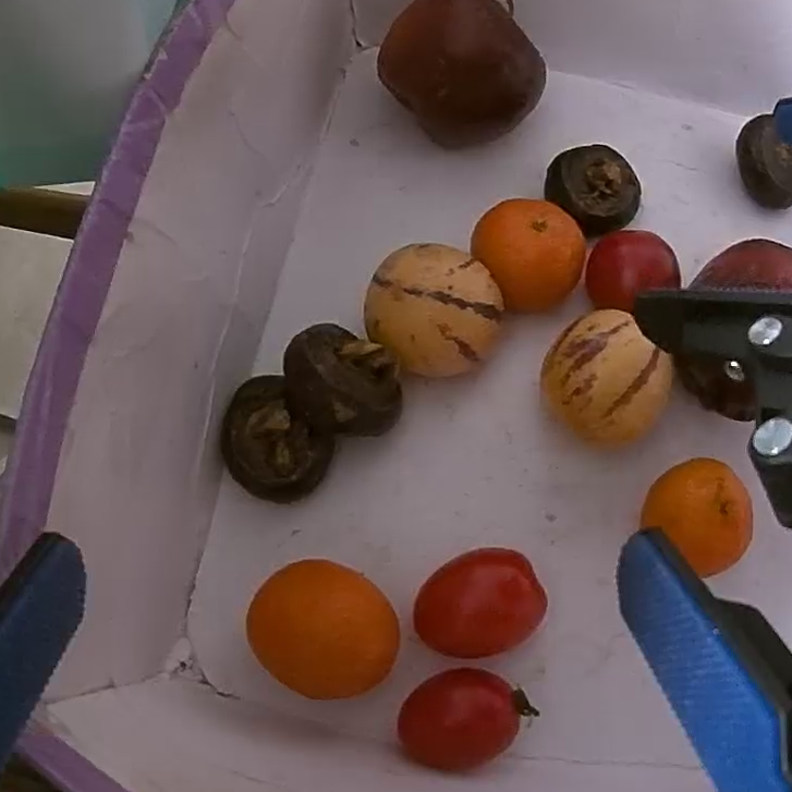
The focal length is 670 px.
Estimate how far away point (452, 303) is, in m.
0.210
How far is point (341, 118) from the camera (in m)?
0.293
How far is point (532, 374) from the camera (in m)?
0.243
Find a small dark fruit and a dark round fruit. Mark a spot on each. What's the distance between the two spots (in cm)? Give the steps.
Small dark fruit: at (588, 180), depth ≈ 25.0 cm
Dark round fruit: at (341, 377), depth ≈ 21.5 cm
Difference in the image plane ≈ 12.4 cm
Depth difference = 25.0 - 21.5 = 3.5 cm
Distance = √(difference in the image plane² + depth difference²) = √(12.4² + 3.5²) = 12.9 cm
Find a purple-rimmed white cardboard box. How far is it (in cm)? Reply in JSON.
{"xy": [262, 175], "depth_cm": 23.5}
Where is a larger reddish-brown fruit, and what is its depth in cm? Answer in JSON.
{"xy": [455, 57], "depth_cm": 23.8}
